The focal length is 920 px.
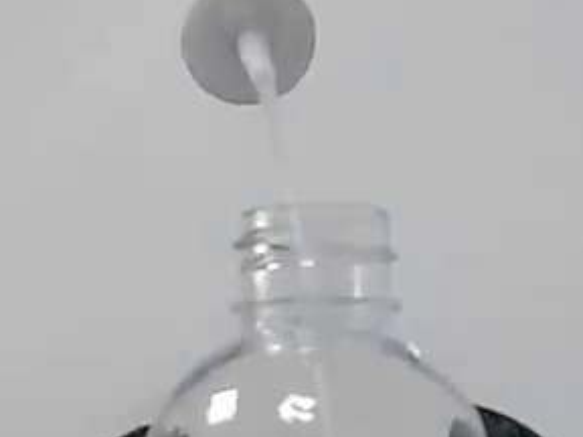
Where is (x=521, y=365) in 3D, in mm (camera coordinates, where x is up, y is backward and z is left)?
(-79, -487, -124)

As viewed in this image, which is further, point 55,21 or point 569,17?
point 55,21

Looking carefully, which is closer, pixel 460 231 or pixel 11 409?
pixel 460 231

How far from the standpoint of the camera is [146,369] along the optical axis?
2.099 feet

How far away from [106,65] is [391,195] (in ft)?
0.982

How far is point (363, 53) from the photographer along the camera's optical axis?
0.608 m

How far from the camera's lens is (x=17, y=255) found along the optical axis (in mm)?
748

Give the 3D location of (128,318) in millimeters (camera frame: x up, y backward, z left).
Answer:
(-72, -662, 116)

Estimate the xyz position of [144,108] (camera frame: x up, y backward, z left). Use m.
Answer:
(0.083, -0.712, 0.110)

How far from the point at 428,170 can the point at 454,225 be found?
0.133 ft

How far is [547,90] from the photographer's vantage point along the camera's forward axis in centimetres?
52.7

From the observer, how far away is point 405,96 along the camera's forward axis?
1.900ft

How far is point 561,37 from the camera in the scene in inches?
20.95

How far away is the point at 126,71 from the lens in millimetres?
734

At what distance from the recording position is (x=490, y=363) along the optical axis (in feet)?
1.630

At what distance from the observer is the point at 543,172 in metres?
0.514

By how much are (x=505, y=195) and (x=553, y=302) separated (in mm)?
71

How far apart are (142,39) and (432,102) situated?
0.272m

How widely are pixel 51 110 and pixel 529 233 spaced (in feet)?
1.421

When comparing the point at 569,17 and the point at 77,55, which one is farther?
the point at 77,55

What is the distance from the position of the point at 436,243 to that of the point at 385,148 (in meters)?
0.075
